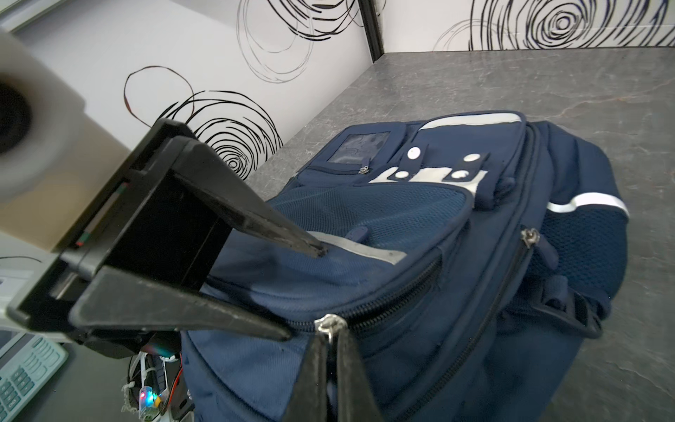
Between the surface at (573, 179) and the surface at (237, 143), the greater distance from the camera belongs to the surface at (237, 143).
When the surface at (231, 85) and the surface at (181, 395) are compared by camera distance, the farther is the surface at (231, 85).
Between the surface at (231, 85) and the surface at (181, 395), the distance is 56 cm.
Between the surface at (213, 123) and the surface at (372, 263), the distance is 58 cm.
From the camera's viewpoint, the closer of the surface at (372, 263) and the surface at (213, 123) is the surface at (372, 263).
